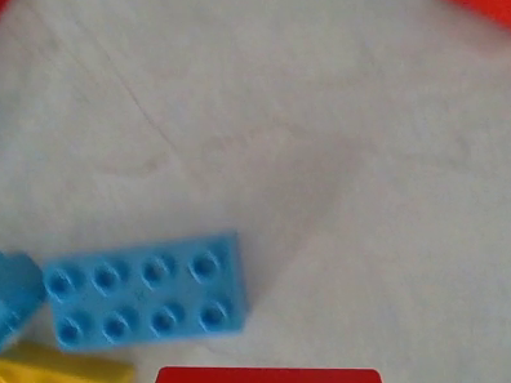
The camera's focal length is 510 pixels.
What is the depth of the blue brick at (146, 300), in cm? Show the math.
Real size: about 3.1 cm
Edges: (139, 247), (152, 341)
Apparent size = sqrt((152 - 139)^2 + (341 - 247)^2) = 95 px
Depth = focal length * real size / apparent size = 510 * 3.1 / 95 = 16.6 cm
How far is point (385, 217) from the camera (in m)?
0.17
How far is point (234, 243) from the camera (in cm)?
17.2
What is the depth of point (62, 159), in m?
0.18
